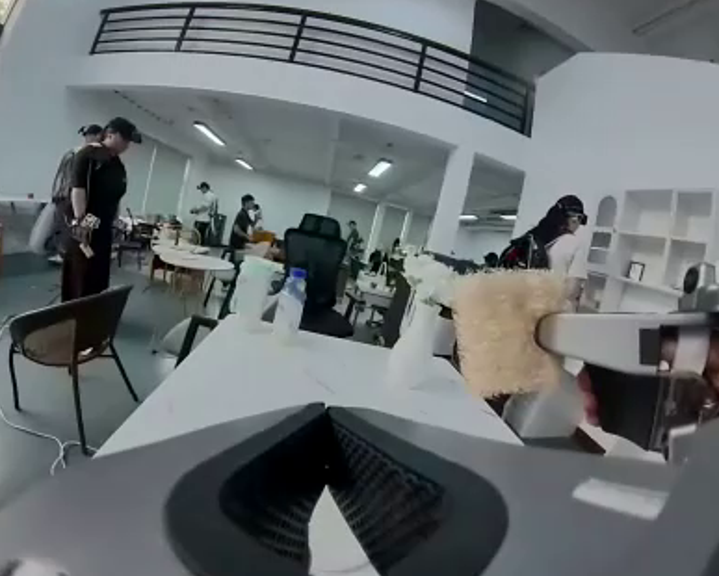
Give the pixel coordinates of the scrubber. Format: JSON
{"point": [508, 333]}
